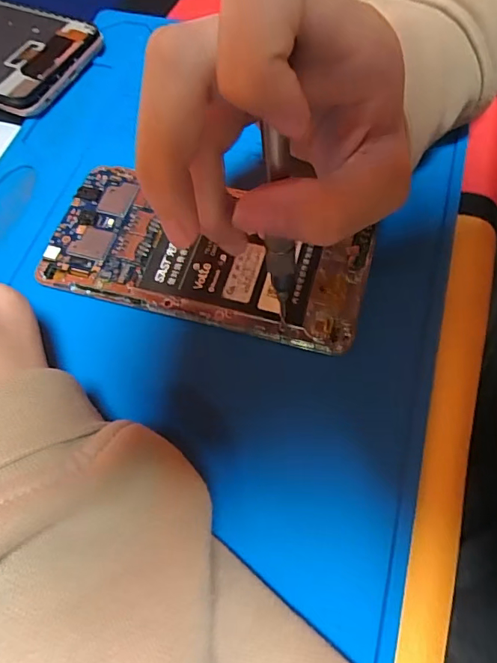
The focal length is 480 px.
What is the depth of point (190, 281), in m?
0.211
